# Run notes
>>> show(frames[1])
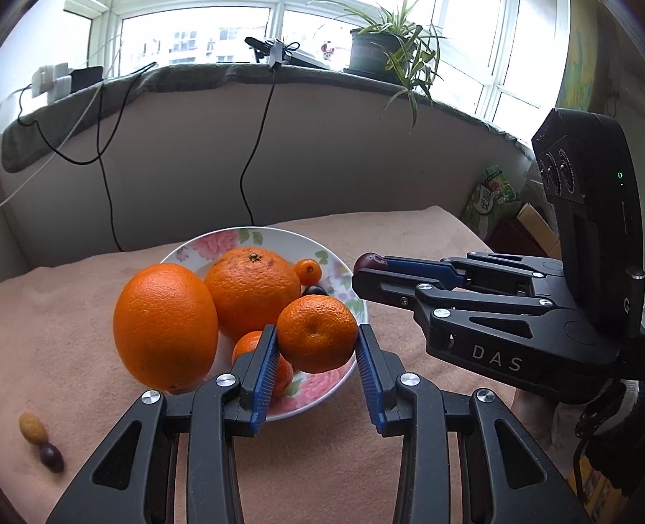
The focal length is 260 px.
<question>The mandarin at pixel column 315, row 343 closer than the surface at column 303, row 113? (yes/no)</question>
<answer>yes</answer>
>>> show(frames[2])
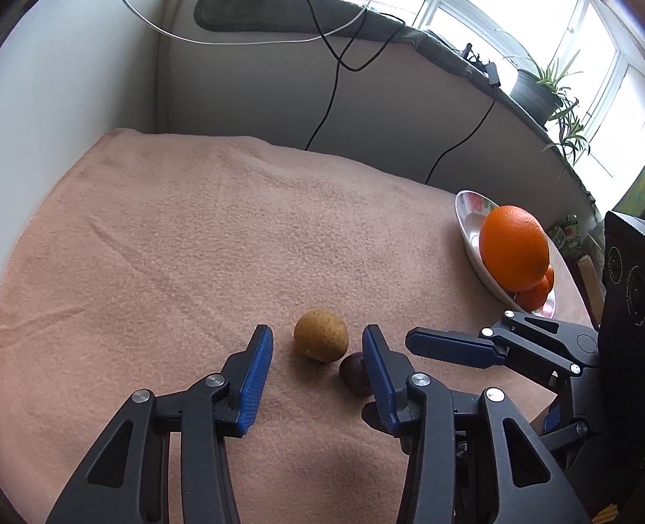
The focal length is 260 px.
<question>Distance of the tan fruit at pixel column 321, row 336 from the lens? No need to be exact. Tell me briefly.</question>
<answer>About 12cm from the camera.</answer>
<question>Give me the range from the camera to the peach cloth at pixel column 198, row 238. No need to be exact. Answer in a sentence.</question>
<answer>I'd say 15cm.</answer>
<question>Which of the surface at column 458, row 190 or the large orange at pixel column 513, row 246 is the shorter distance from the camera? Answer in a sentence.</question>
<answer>The nearer one is the large orange at pixel column 513, row 246.</answer>
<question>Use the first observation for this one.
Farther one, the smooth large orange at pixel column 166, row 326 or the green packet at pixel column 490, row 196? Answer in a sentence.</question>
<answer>The farther one is the green packet.</answer>
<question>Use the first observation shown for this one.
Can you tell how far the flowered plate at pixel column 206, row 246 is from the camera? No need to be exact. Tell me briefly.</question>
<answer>Estimated at 22cm.</answer>
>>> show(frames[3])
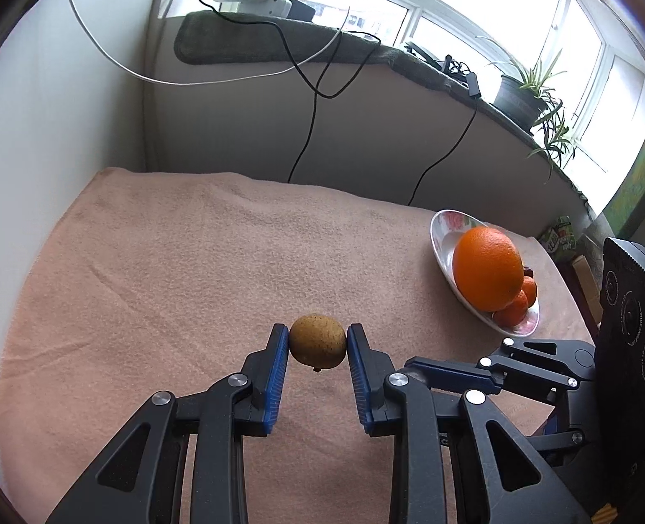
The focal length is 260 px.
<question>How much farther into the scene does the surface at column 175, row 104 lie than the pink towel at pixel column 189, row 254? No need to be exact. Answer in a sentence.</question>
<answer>The gap is 11cm.</answer>
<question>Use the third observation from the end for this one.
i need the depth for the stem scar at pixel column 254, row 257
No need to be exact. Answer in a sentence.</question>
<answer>That's 17cm.</answer>
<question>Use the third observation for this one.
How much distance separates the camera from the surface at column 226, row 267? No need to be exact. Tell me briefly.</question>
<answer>Looks like 19cm.</answer>
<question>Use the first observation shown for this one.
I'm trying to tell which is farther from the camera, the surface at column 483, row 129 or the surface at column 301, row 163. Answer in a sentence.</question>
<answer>That's the surface at column 483, row 129.</answer>
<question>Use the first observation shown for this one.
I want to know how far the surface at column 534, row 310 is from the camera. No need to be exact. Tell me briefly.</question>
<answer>8cm.</answer>
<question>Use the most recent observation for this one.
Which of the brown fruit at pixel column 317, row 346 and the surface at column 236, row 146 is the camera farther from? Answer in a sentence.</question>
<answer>The surface at column 236, row 146 sits farther back.</answer>
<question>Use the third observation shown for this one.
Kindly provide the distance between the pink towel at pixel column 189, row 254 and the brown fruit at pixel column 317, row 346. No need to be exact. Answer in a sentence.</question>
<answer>My estimate is 13cm.</answer>
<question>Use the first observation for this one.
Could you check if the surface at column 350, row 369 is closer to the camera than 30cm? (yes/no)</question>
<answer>yes</answer>
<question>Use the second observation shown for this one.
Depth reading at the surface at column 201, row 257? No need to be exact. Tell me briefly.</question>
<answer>About 15cm from the camera.</answer>
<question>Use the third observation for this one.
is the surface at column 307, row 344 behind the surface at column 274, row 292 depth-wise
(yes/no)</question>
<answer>no</answer>
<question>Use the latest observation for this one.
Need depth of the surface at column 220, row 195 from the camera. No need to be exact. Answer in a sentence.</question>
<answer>I'd estimate 23cm.</answer>
